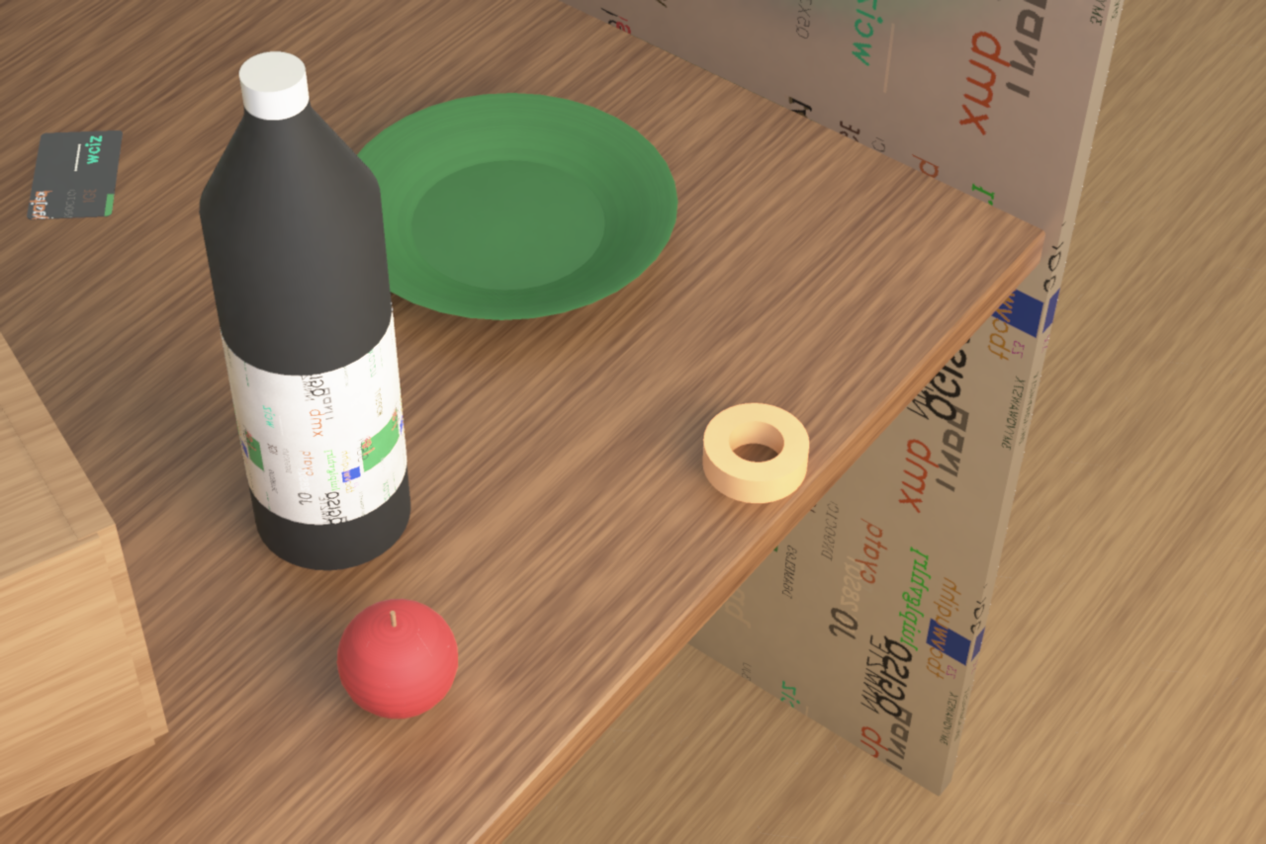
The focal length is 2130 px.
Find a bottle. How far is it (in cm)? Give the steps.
Pixel: (307, 326)
Edge pixels: (219, 326), (389, 295)
Size in pixels = √((389 - 219)² + (326 - 295)²) = 173 px
Actual size ≈ 8.6 cm
Depth = focal length × actual size / size in pixels = 2130 × 8.6 / 173 = 105.9 cm
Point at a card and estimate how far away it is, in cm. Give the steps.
Pixel: (75, 175)
Edge pixels: (35, 169), (116, 180)
Size in pixels = √((116 - 35)² + (180 - 169)²) = 82 px
Actual size ≈ 5.6 cm
Depth = focal length × actual size / size in pixels = 2130 × 5.6 / 82 = 145.5 cm
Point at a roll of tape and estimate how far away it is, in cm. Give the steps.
Pixel: (751, 474)
Edge pixels: (703, 450), (807, 456)
Size in pixels = √((807 - 703)² + (456 - 450)²) = 104 px
Actual size ≈ 6.0 cm
Depth = focal length × actual size / size in pixels = 2130 × 6.0 / 104 = 122.9 cm
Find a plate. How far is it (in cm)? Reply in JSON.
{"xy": [518, 205], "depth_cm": 138.2}
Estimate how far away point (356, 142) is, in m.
1.428
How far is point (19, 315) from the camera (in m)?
1.313
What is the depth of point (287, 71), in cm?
98.1
